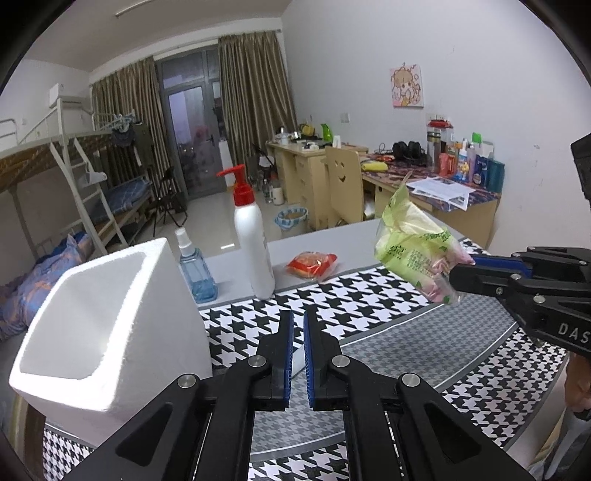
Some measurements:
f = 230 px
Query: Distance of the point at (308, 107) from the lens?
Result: Approximately 100.3 inches.
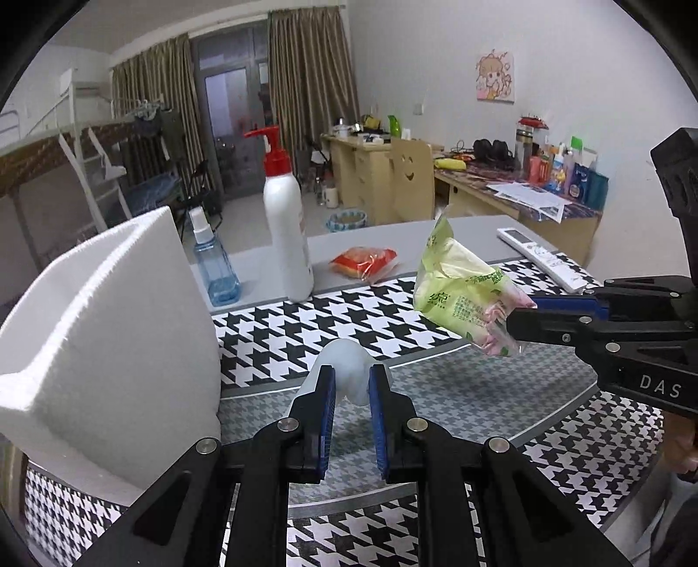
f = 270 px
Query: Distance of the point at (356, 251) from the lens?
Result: Approximately 13.8 inches.
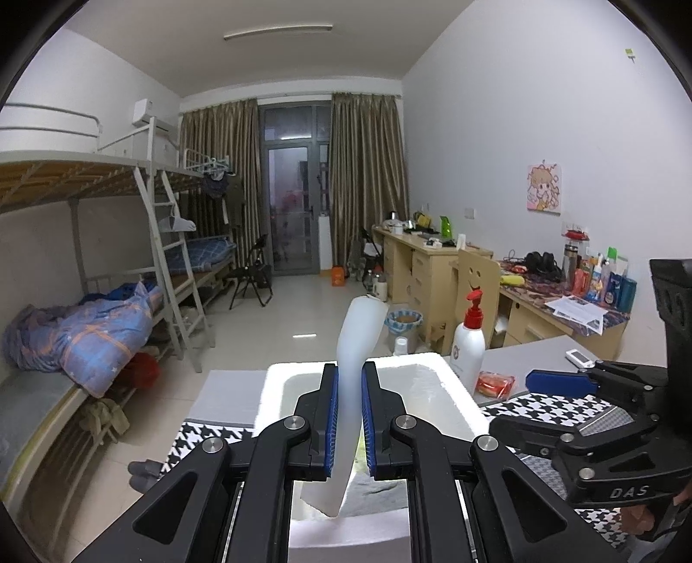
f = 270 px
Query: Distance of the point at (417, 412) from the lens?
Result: Approximately 9.3 inches.
